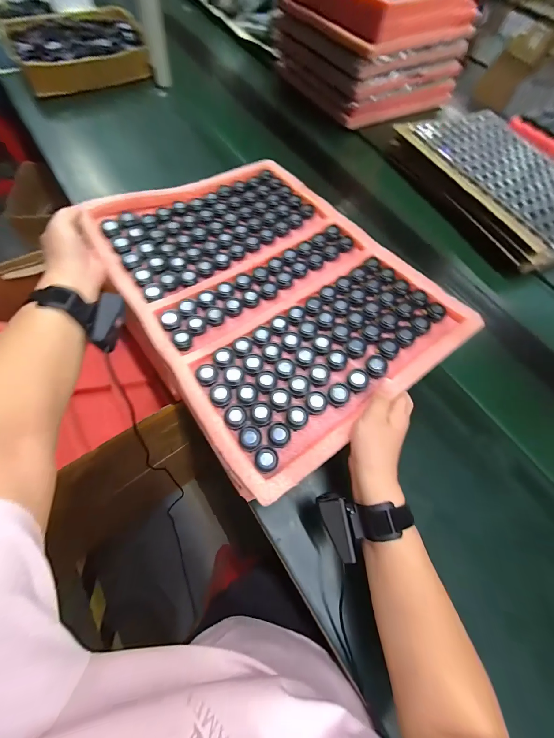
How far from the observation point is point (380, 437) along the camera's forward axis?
31.3 cm

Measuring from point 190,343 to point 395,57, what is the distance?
1037 mm

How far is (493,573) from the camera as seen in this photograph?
1.298ft

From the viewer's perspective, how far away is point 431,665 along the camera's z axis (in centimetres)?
25.6

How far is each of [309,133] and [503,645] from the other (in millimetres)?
1249

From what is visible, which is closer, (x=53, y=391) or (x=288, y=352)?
(x=53, y=391)

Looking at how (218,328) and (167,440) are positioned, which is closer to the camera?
(218,328)

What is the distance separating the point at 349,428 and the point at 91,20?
1431 mm

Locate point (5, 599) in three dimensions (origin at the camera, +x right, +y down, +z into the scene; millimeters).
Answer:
(-153, 131, 165)

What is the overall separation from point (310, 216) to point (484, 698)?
0.63 meters

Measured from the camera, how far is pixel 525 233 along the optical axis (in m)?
0.65

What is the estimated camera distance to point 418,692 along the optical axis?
25.4cm

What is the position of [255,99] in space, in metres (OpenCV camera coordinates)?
(-0.073, -0.917, 0.994)

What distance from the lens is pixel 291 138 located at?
933 mm

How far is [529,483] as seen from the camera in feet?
1.46

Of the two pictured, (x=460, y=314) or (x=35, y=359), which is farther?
(x=460, y=314)

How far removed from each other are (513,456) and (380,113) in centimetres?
97.3

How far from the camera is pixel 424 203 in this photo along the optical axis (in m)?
0.80

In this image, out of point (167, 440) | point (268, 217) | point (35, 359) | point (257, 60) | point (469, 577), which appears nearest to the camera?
point (35, 359)

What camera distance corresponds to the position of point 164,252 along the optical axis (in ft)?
1.49

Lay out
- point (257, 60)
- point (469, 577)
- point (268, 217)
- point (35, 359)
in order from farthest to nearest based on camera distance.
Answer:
point (257, 60) > point (268, 217) > point (469, 577) > point (35, 359)

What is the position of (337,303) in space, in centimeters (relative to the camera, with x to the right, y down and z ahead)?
(8.9, -9.6, 43.0)

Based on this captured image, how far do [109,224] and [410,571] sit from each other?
0.59 meters
